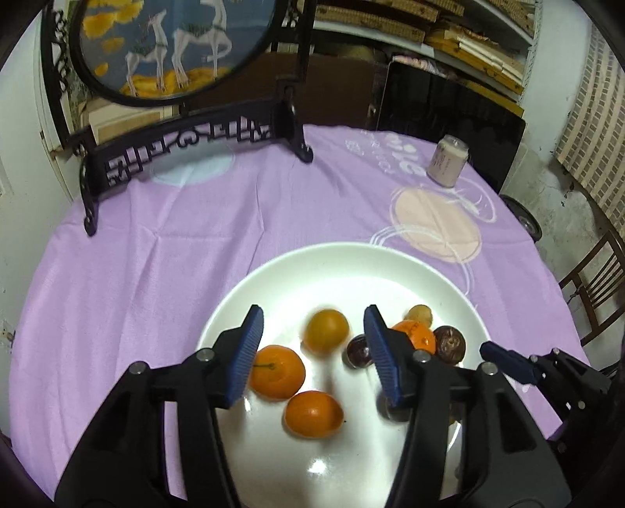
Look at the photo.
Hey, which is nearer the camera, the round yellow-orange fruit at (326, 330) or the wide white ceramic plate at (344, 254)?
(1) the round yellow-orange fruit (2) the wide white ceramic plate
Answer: 1
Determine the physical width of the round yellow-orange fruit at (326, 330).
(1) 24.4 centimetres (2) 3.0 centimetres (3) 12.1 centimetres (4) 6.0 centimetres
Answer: 2
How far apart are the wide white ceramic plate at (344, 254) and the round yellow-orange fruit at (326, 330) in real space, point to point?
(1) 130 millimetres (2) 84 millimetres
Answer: 2
